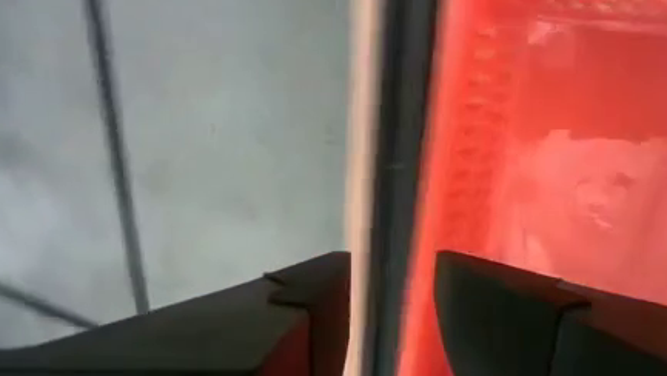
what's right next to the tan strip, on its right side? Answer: a dark strip
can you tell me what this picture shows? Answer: a blurry view past two dark gripper fingers, with a grey surface crossed by dark lines on the left, tan and dark strips in the middle, and a bright red plastic bin or basket on the right.
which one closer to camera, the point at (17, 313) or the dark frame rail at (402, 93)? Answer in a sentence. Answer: Comparing the point at (17, 313) with the dark frame rail at (402, 93), the nearer to the camera is the dark frame rail at (402, 93).
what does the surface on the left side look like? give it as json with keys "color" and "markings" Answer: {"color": "grey", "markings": "dark lines"}
